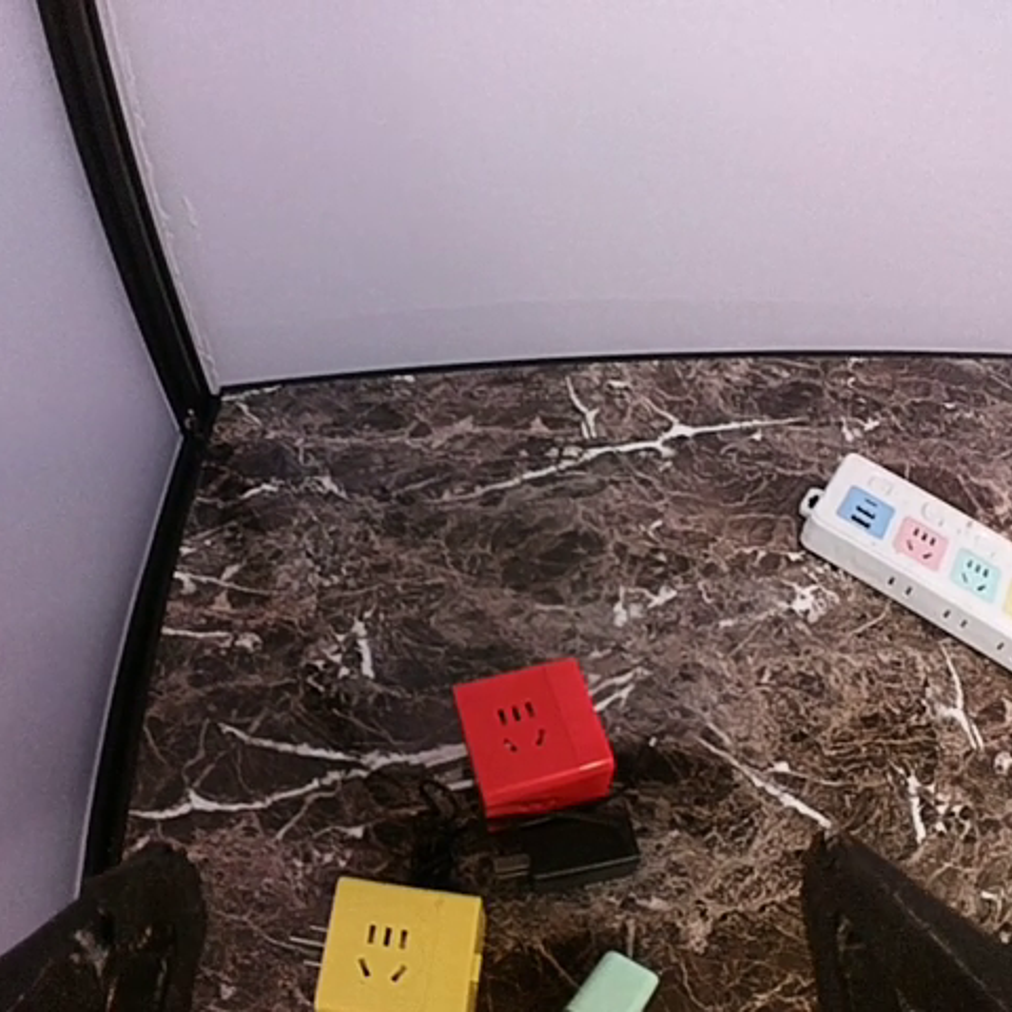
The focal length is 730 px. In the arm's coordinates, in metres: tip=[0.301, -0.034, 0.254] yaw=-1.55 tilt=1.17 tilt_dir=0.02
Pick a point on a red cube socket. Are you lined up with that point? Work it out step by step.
Red cube socket: pixel (530, 734)
Where the gripper would land if lowered straight down: (516, 1004)
Error right in the picture: about 0.008 m
Error up in the picture: about 0.112 m
Picture right, in the arm's axes = (cos(yaw), sin(yaw)) = (cos(-1.55), sin(-1.55)) = (0.021, -1.000)
Picture up, in the arm's axes = (-sin(yaw), cos(yaw)) = (1.000, 0.021)
Move = error right * picture right + error up * picture up = 0.008 * (0.021, -1.000) + 0.112 * (1.000, 0.021) = (0.112, -0.006) m
New position = tip + move = (0.301, -0.034) + (0.112, -0.006) = (0.413, -0.040) m
Length of the move = sqrt(0.112^2 + (-0.006)^2) = 0.112 m
Lined up (within 0.02 m)? 0.112 >= 0.02, so no
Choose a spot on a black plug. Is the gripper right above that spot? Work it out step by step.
Black plug: pixel (563, 846)
Where the gripper would land if lowered straight down: (516, 1004)
Error right in the picture: about 0.023 m
Error up in the picture: about 0.072 m
Picture right, in the arm's axes = (cos(yaw), sin(yaw)) = (cos(-1.55), sin(-1.55)) = (0.021, -1.000)
Picture up, in the arm's axes = (-sin(yaw), cos(yaw)) = (1.000, 0.021)
Move = error right * picture right + error up * picture up = 0.023 * (0.021, -1.000) + 0.072 * (1.000, 0.021) = (0.072, -0.021) m
New position = tip + move = (0.301, -0.034) + (0.072, -0.021) = (0.373, -0.055) m
Length of the move = sqrt(0.072^2 + (-0.021)^2) = 0.075 m
Lined up (within 0.02 m)? 0.075 >= 0.02, so no
